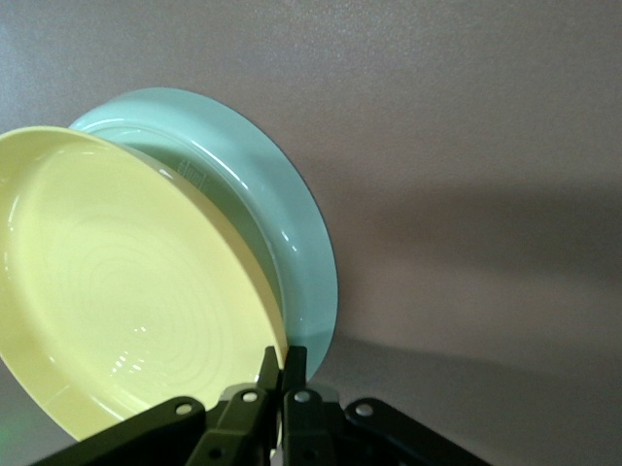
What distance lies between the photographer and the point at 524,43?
0.12 meters

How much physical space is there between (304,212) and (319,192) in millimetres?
10

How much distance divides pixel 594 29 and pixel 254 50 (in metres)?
0.12

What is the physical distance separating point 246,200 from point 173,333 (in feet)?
0.27

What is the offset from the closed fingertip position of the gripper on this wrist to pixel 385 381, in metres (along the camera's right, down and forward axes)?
(0.045, 0.009, 0.013)

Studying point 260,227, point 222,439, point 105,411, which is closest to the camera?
point 222,439

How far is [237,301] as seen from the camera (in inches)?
6.39

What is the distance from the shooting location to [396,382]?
175 millimetres

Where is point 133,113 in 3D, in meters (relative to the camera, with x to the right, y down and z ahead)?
(-0.084, -0.057, 0.174)

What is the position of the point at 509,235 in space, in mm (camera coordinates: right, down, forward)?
(73, 0, 138)

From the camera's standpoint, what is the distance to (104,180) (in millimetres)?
164

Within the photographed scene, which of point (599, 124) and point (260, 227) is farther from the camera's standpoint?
point (260, 227)

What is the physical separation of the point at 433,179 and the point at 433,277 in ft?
0.13

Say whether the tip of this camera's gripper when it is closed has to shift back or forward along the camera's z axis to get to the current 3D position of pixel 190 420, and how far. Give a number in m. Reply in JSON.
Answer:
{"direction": "back", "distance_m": 0.058}

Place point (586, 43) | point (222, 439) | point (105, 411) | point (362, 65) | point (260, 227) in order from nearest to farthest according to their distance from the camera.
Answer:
point (222, 439), point (586, 43), point (362, 65), point (260, 227), point (105, 411)

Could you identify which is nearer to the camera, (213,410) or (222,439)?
(222,439)

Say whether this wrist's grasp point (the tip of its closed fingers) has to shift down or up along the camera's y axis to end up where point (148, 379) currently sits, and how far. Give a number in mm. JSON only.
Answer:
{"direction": "down", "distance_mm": 20}

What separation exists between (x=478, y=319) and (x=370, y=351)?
1.99 inches

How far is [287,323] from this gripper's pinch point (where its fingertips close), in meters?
0.02

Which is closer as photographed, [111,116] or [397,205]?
[397,205]

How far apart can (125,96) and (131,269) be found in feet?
0.28

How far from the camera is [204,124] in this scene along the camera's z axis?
0.17 metres

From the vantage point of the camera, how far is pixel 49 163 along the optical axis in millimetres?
171

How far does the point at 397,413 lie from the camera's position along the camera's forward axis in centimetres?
10.9

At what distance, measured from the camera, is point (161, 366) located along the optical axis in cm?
19.9

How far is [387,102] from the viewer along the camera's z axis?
14.2 centimetres

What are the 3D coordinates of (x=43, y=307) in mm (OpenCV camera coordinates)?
(-154, 41, 212)
